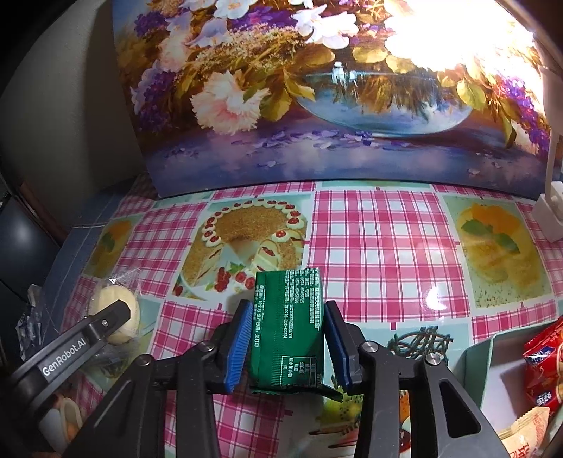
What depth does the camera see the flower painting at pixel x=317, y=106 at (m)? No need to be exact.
Somewhere near 0.16 m.
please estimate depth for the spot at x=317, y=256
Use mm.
The depth is 163 mm.
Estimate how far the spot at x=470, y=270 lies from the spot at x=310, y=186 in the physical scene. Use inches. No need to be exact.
Straight line: 7 in.
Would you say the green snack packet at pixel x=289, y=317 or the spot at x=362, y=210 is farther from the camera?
The spot at x=362, y=210 is farther.
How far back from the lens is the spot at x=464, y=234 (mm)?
About 138 mm.
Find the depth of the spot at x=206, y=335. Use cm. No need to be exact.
Roughly 14 cm from the viewpoint.
